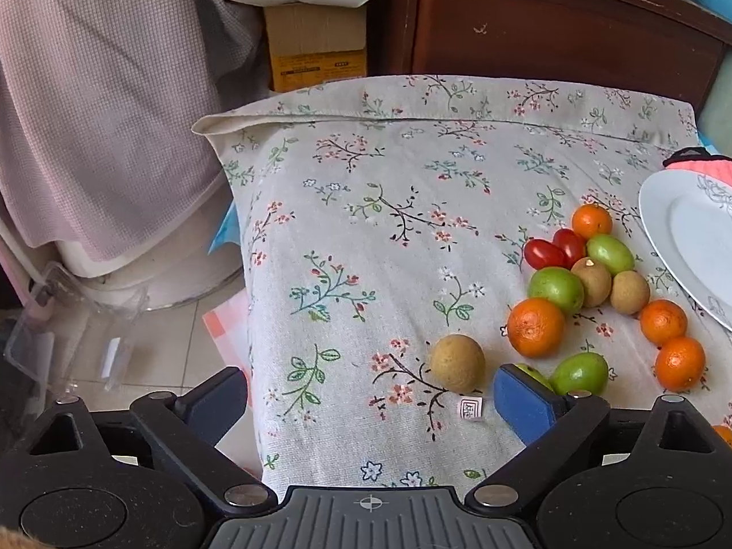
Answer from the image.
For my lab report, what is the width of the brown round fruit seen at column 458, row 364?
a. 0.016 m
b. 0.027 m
b
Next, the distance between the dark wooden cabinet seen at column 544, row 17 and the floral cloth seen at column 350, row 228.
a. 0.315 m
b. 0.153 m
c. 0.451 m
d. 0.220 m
a
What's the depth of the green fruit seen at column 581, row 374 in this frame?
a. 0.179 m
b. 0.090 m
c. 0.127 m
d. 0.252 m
a
